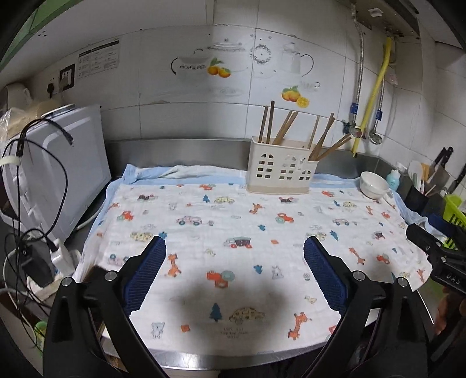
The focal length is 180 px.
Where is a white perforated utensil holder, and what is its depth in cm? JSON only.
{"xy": [277, 169], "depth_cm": 45.8}
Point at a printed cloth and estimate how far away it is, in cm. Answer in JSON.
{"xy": [235, 288], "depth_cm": 25.4}
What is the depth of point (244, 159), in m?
0.552
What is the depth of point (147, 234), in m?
0.326
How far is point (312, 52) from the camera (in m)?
0.408
